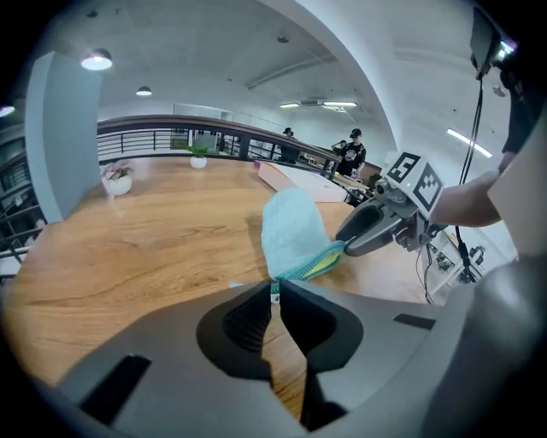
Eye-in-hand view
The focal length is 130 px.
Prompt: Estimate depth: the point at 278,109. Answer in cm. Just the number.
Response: 523.9

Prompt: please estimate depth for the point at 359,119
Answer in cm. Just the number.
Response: 356.6

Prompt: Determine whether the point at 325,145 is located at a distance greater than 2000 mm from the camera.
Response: Yes

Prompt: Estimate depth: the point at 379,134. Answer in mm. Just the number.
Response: 3285

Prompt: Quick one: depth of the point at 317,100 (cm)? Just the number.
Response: 346.9

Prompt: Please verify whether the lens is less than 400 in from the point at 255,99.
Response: Yes

